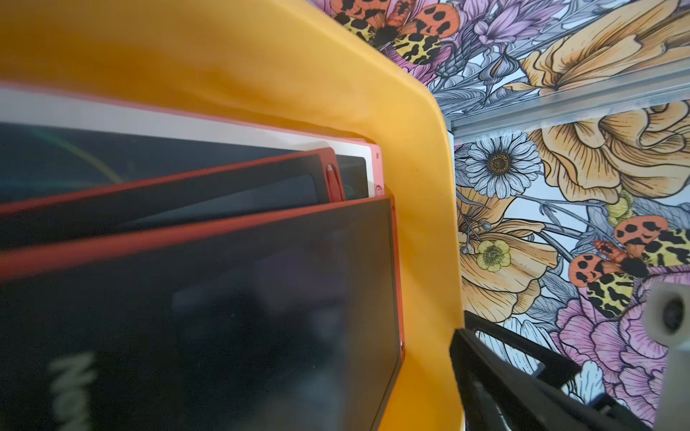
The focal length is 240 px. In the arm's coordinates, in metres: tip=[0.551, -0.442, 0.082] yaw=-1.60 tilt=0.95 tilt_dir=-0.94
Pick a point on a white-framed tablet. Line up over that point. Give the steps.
White-framed tablet: at (180, 129)
Where the gripper would land: (277, 318)
Error right in the image ≈ -0.043 m
Error up in the image ≈ 0.081 m
Image right, in the arm's axes = (cos(yaw), sin(yaw)) = (cos(-1.60), sin(-1.60)) = (-0.029, -1.000)
Image up, in the arm's axes = (-sin(yaw), cos(yaw)) = (1.000, -0.029)
Move = error right × image right + error up × image up = -0.043 × (-0.029, -1.000) + 0.081 × (1.000, -0.029) = (0.082, 0.041) m
Target = tip + move = (0.551, -0.442) + (0.082, 0.041) = (0.633, -0.401) m
Length of the move = √(0.082² + 0.041²) = 0.092 m
Lined up before the move (within 0.02 m)? 0.092 ≥ 0.02, so no
